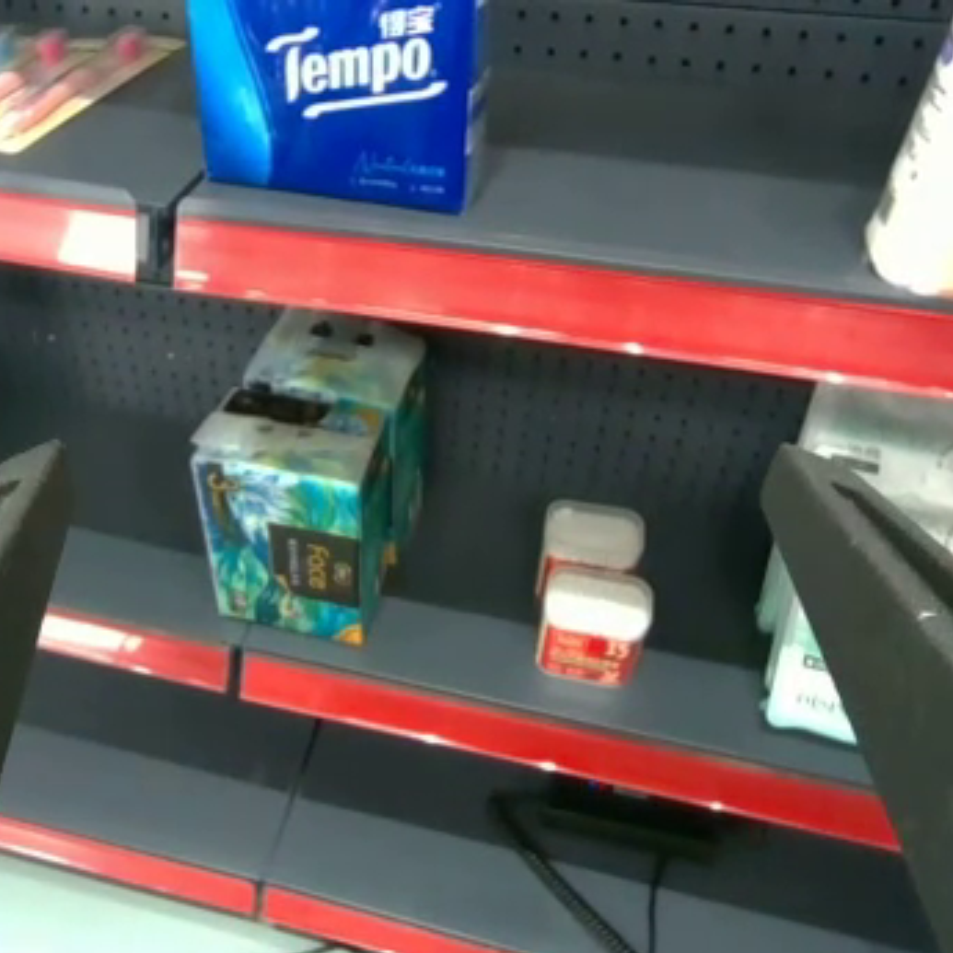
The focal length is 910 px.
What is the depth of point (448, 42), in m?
0.45
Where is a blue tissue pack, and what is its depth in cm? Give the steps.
Location: (341, 84)
Edges: (200, 106), (484, 106)
Size in the image = 484 − 200 = 284 px
Actual size ≈ 15.7 cm
Depth = focal length × actual size ÷ size in the image = 910 × 15.7 ÷ 284 = 50.3 cm
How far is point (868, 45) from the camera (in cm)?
60.3
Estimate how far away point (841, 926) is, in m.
0.95
